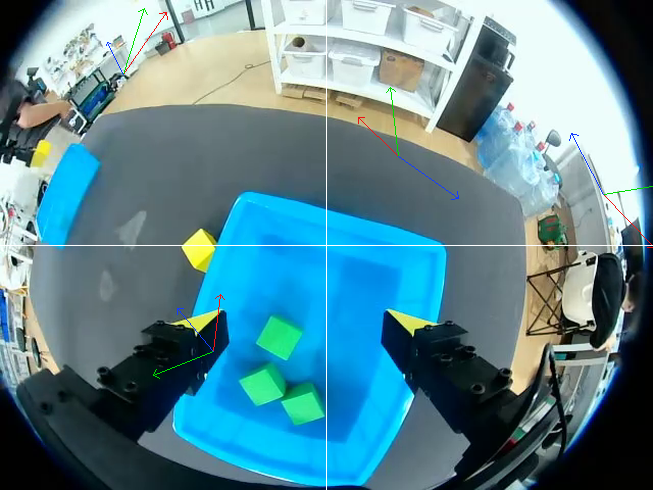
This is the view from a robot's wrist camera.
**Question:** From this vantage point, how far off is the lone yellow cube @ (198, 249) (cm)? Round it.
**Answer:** about 19cm

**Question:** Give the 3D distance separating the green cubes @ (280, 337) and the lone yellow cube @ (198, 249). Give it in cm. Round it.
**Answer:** about 12cm

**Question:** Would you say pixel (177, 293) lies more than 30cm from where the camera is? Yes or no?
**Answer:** no

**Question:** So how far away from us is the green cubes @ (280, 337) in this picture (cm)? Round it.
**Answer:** about 16cm

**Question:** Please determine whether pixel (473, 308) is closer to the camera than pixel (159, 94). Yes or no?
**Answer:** yes

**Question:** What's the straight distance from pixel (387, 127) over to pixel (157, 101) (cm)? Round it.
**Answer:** about 220cm

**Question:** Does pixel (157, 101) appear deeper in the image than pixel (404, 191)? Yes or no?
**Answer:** yes

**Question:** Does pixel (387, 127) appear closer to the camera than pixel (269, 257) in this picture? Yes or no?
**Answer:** no

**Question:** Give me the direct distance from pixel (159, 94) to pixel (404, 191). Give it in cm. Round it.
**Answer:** about 263cm

